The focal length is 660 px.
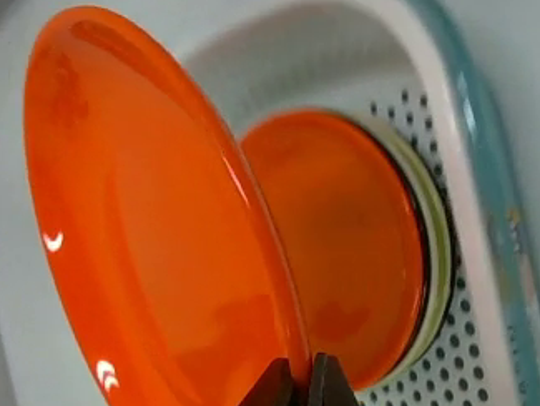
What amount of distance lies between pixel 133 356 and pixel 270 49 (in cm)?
17.5

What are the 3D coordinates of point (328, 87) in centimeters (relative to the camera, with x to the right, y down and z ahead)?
(3.3, -6.4, 37.8)

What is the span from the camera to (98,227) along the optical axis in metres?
0.235

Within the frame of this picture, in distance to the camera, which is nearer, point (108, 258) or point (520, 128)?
point (108, 258)

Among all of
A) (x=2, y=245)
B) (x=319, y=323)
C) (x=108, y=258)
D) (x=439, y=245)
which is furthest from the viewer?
(x=2, y=245)

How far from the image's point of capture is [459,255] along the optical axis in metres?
0.314

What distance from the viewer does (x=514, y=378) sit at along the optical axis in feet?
0.737

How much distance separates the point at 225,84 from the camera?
37.5 cm

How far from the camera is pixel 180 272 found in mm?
209

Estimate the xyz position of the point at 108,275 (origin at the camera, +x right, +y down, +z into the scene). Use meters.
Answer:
(-0.057, 0.026, 0.237)

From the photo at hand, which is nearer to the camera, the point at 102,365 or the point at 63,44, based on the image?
the point at 63,44

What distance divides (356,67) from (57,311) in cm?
45.4

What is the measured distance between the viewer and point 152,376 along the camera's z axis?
0.227 m

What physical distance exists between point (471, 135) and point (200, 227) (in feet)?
0.347

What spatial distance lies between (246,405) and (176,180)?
0.101 m

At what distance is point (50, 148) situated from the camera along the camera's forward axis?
0.230 metres

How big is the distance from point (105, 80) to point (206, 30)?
0.144 metres

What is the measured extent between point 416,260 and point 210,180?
0.460 ft

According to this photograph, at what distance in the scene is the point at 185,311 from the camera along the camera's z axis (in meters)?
0.211

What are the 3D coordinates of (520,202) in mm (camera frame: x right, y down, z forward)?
(121, -1, 309)

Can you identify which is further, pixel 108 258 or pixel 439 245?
pixel 439 245

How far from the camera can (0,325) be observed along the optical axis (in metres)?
0.788

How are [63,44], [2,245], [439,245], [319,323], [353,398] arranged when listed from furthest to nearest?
[2,245], [319,323], [439,245], [63,44], [353,398]
